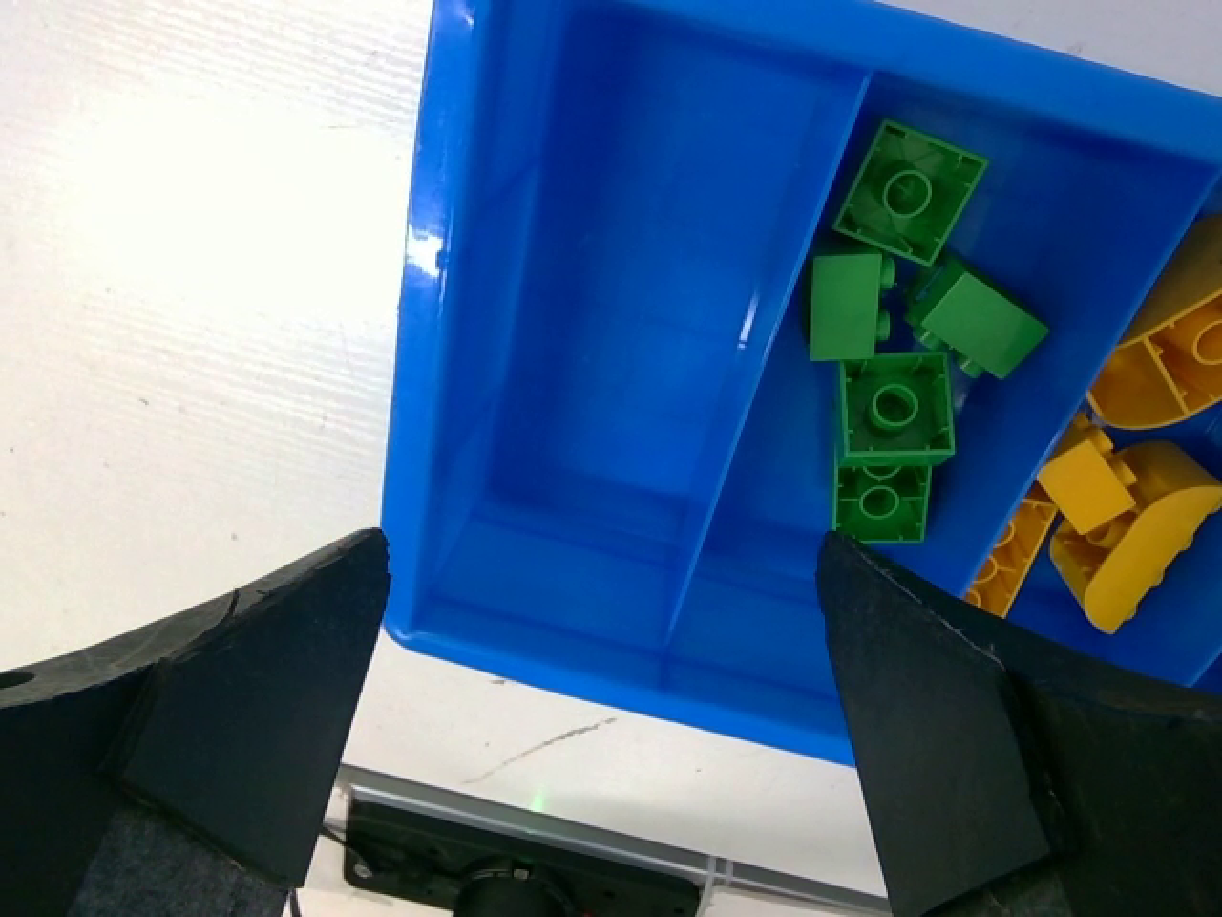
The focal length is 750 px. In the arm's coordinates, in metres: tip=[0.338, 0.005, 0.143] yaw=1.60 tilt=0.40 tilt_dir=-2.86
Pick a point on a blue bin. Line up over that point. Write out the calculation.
Blue bin: pixel (608, 463)
Where the gripper would land: (654, 334)
Gap right in the image ≈ -0.018 m
Gap up in the image ≈ -0.053 m
Image right, in the arm's axes = (cos(yaw), sin(yaw)) = (cos(1.60), sin(1.60)) = (-0.029, 1.000)
Image up, in the arm's axes = (-sin(yaw), cos(yaw)) = (-1.000, -0.029)
Move = gap right * image right + gap up * image up = -0.018 * (-0.029, 1.000) + (-0.053) * (-1.000, -0.029) = (0.054, -0.016) m
Target = tip + move = (0.338, 0.005) + (0.054, -0.016) = (0.392, -0.011) m
Length of the move = sqrt(0.054^2 + (-0.016)^2) = 0.056 m
Lined up before the move (within 0.02 m)? 0.056 >= 0.02, so no
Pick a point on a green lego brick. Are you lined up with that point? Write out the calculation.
Green lego brick: pixel (909, 191)
Where the gripper would land: (654, 334)
Gap right in the image ≈ 0.075 m
Gap up in the image ≈ 0.052 m
Image right, in the arm's axes = (cos(yaw), sin(yaw)) = (cos(1.60), sin(1.60)) = (-0.029, 1.000)
Image up, in the arm's axes = (-sin(yaw), cos(yaw)) = (-1.000, -0.029)
Move = gap right * image right + gap up * image up = 0.075 * (-0.029, 1.000) + 0.052 * (-1.000, -0.029) = (-0.054, 0.073) m
Target = tip + move = (0.338, 0.005) + (-0.054, 0.073) = (0.284, 0.078) m
Length of the move = sqrt((-0.054)^2 + 0.073^2) = 0.091 m
Lined up (within 0.02 m)? 0.091 >= 0.02, so no
